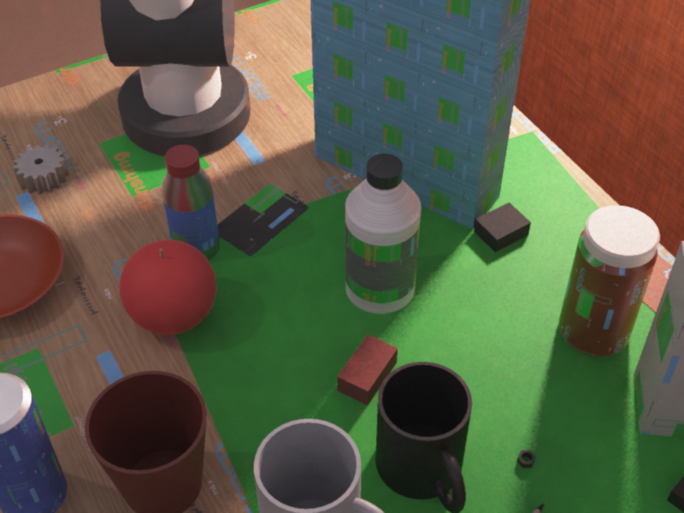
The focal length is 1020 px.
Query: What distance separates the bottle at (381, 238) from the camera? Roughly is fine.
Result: about 85 cm
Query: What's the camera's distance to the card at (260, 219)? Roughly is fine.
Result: about 101 cm
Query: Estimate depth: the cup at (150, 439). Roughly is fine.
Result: about 82 cm
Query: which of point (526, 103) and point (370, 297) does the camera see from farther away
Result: point (526, 103)
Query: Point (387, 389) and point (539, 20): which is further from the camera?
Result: point (539, 20)
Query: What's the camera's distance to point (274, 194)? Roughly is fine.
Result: about 103 cm
